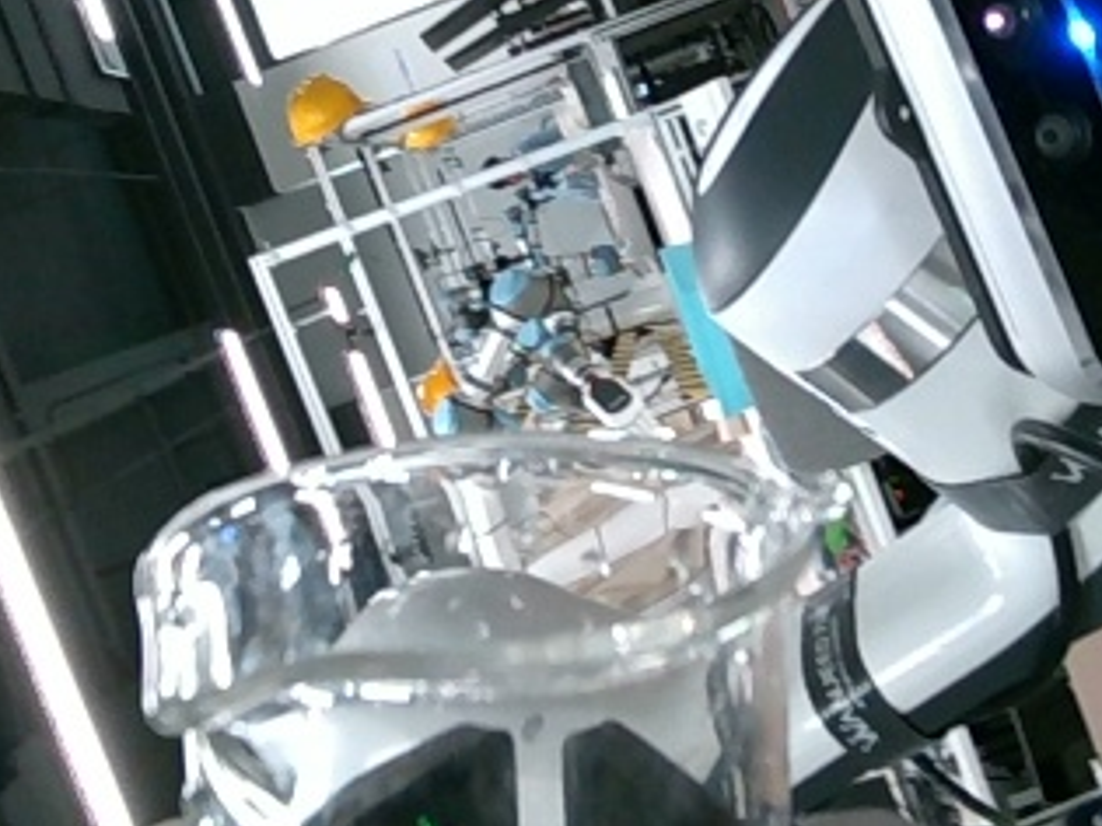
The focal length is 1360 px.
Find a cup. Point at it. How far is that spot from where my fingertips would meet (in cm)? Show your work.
Where the fingertips would meet: at (552, 729), depth ≈ 16.4 cm
Cup: at (467, 677), depth ≈ 10.4 cm
Ahead = object depth − fingertip depth = 10.4 − 16.4 = -6.0 cm
Right of the fingertips ≈ -0.3 cm
Down from the fingertips ≈ -2.6 cm
Distance = √(ahead² + right² + down²) = √((-6.0)² + (-0.3)² + (-2.6)²) = 6.5 cm
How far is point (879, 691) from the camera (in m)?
0.390
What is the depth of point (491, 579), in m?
0.121
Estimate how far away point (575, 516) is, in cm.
13.2
